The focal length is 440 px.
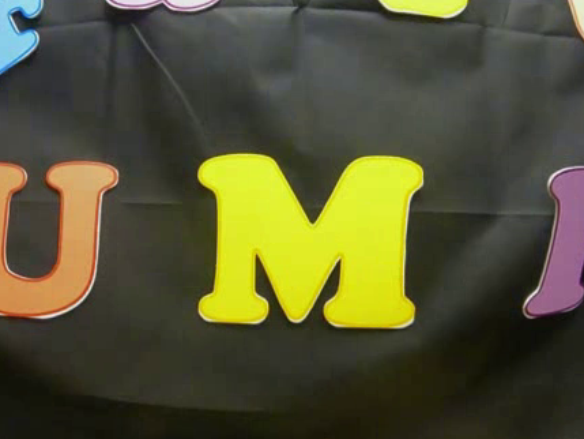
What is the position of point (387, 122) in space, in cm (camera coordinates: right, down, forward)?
(16.3, -18.3, 70.2)

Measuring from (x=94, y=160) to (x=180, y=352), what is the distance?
383mm

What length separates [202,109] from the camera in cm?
66.7

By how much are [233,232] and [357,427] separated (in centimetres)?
45.6

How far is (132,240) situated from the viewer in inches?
25.18

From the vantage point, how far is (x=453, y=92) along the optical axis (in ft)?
2.343

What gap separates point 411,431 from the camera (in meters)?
0.713

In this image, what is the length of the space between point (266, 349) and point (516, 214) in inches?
20.08

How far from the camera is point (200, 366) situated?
2.144 ft

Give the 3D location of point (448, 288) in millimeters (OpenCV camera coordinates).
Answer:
(275, 126, 715)

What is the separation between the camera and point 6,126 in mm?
630

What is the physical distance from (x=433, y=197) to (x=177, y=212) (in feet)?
1.386

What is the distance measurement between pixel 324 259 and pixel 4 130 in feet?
1.988

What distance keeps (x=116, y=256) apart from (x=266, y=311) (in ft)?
0.843

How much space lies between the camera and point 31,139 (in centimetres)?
63.8

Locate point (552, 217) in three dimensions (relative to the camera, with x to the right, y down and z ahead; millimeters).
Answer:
(480, -17, 699)

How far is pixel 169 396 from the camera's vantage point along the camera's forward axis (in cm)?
64.2

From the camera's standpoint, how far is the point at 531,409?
2.224 ft
